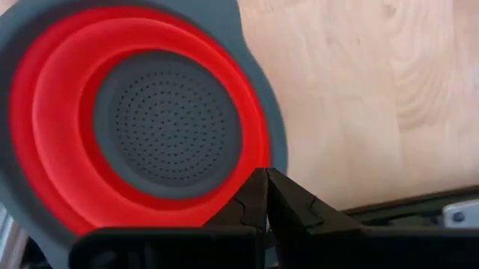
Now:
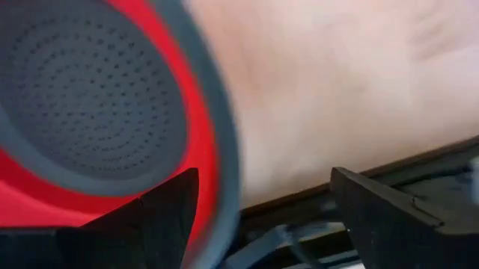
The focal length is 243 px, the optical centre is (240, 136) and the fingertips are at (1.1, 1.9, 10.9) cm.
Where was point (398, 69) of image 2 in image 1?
[389, 134]
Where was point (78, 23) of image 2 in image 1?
[171, 74]
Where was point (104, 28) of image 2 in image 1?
[186, 77]
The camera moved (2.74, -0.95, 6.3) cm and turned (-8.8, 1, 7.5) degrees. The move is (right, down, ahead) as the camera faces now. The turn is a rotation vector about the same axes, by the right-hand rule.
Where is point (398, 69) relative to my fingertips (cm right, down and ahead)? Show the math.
Same point in image 1: (389, 134)
Lens distortion: small
Corrected for the turn = (389, 134) rotated by (8.8, -1, -7.5) degrees = (382, 77)
Disparity in x = 382 - 398 = -16 px
Pixels from centre = 382 - 240 = 142 px
Depth = (focal length · move right - pixels from centre · move ahead) / disparity = (243 · 2.74 - 142 · 6.3) / (-16) = (665.82 - 894.6) / (-16) = -228.78 / (-16) = 14.3 cm
Right of the camera = (x - centre x) · depth / focal length = (398 - 240) · 14.3 / 243 = 9.3 cm
Down from the camera = (y - centre y) · depth / focal length = (69 - 136) · 14.3 / 243 = -3.9 cm
From the fingertips = (right, down, depth) - fingertips = (9.3, -3.9, 14.3) - (1.1, 1.9, 10.9) = (8.2, -5.8, 3.4) cm
Between the fingers? no
